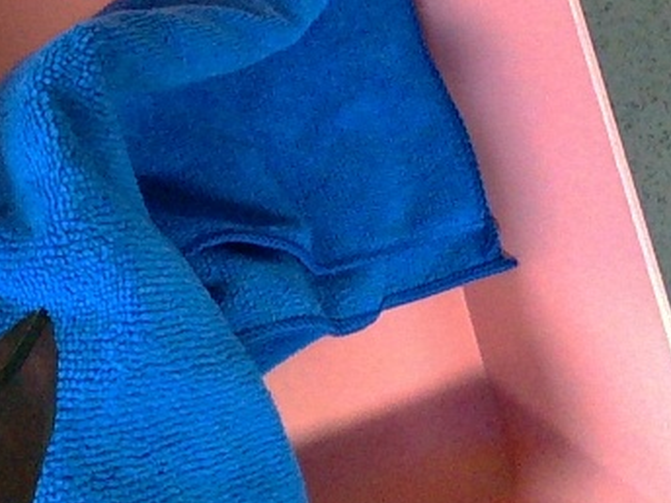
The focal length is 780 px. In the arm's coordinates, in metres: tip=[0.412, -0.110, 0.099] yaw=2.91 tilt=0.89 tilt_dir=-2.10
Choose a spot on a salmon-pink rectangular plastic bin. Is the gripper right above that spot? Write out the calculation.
Salmon-pink rectangular plastic bin: at (597, 271)
Spot straight below the gripper: (186, 372)
Gap right in the picture ≈ 0.129 m
Gap up in the picture ≈ 0.034 m
Picture right, in the arm's axes = (cos(yaw), sin(yaw)) = (cos(2.91), sin(2.91)) = (-0.973, 0.230)
Picture up, in the arm's axes = (-sin(yaw), cos(yaw)) = (-0.230, -0.973)
Move = gap right · picture right + gap up · picture up = 0.129 · (-0.973, 0.230) + 0.034 · (-0.230, -0.973) = (-0.133, -0.003) m
Goal = tip + move = (0.412, -0.110) + (-0.133, -0.003) = (0.279, -0.113) m
Length of the move = √((-0.133)² + (-0.003)²) = 0.133 m
Lined up (within 0.02 m)? 0.133 ≥ 0.02, so no
